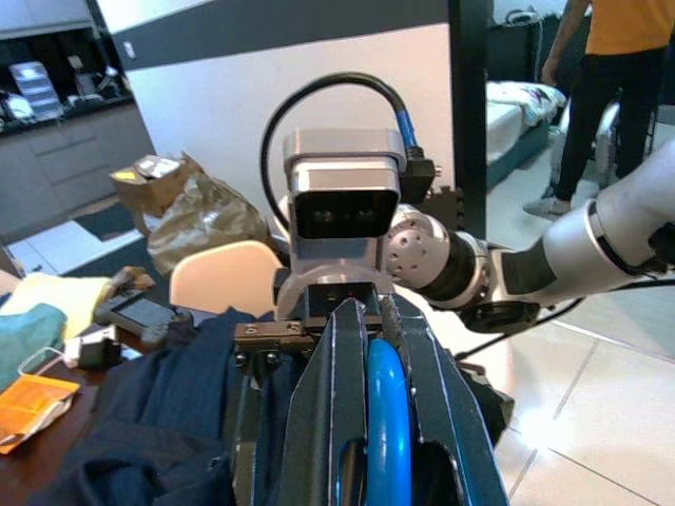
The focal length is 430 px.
- measured depth of the surface at column 154, row 362 (cm): 49.9
- depth of the surface at column 139, row 275 (cm): 85.5
- which nearer the surface at column 168, row 431 or the surface at column 387, row 378: surface at column 387, row 378
- the surface at column 276, row 352 distance from lens (cm): 20.5
- farther from camera (the surface at column 589, row 354 vs the surface at column 329, row 305): surface at column 589, row 354
- dist the surface at column 139, row 275 to the surface at column 276, row 352 (cm): 74.8
